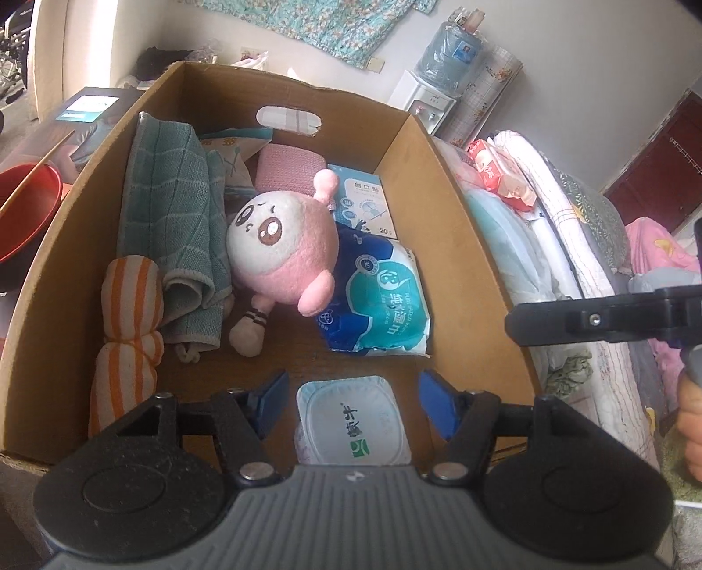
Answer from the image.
**Would you say the pink plush doll at (281, 250) is behind the orange-striped cloth roll at (127, 316), depth-wise, from the camera's view?
a. No b. Yes**
b. Yes

**How far is the open cardboard box at (439, 197) from where the picture was taken?
a. 17 cm b. 29 cm**
b. 29 cm

**What is the distance between pixel (338, 376) and the pink cloth at (285, 169), measured point to point?
a. 22 cm b. 52 cm c. 34 cm**
a. 22 cm

**I'm trying to figure out if pixel (254, 367) or the pink cloth at (285, 169) is closer to the camera. Which?
a. pixel (254, 367) b. the pink cloth at (285, 169)**
a. pixel (254, 367)

**Report the depth value at the folded teal towel at (167, 211).
a. 21 cm b. 45 cm**
a. 21 cm

**In this picture, how far from the camera is pixel (338, 376)?
a. 24 cm b. 37 cm c. 57 cm d. 88 cm**
a. 24 cm

